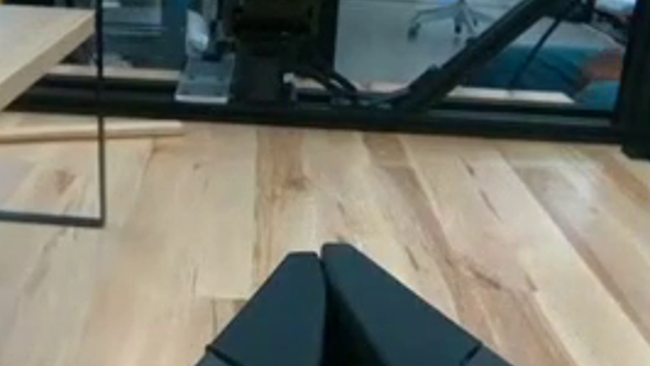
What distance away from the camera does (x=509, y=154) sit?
69.9cm

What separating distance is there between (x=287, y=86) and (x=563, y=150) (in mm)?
262

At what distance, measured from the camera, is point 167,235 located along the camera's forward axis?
503 millimetres

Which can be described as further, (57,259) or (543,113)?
(543,113)

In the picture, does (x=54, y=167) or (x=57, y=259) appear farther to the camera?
(x=54, y=167)

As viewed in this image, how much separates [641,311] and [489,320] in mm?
98

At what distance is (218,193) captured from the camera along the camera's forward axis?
565 mm

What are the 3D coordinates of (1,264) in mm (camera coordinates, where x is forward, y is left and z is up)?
(448, 189, -48)

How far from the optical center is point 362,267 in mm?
98

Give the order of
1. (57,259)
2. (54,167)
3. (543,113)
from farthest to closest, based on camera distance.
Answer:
(543,113) > (54,167) > (57,259)

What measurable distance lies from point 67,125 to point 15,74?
1.076 ft

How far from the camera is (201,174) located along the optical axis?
593mm

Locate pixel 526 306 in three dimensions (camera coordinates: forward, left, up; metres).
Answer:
(0.472, -0.114, -0.070)

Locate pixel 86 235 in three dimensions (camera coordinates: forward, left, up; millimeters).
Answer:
(492, 152, -33)

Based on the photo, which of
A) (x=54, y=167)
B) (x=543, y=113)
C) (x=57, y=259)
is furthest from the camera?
(x=543, y=113)

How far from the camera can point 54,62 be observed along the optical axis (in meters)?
0.394

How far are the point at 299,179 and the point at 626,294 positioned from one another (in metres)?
0.237

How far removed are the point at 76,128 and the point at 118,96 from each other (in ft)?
0.268

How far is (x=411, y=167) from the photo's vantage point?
65.1cm

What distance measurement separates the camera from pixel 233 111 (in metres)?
0.720

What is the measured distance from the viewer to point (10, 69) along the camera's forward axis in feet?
1.110

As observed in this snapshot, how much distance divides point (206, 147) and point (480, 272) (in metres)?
0.250
